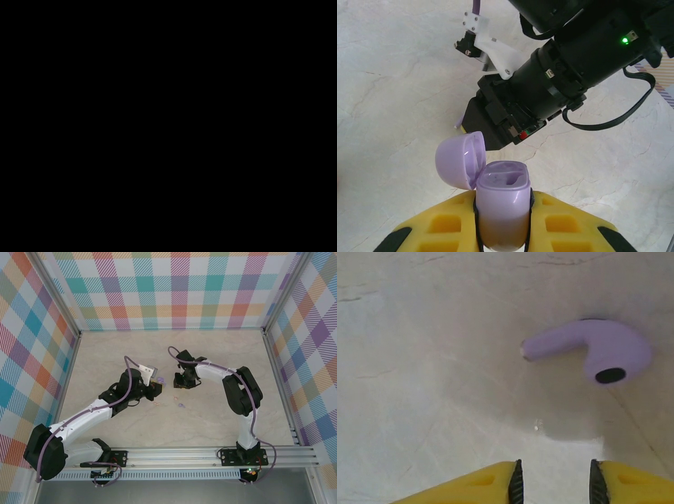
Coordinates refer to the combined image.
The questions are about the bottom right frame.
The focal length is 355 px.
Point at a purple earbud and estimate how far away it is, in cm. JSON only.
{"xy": [593, 348], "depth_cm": 8.9}
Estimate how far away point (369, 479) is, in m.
0.140
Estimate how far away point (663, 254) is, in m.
0.078
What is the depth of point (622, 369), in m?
0.088
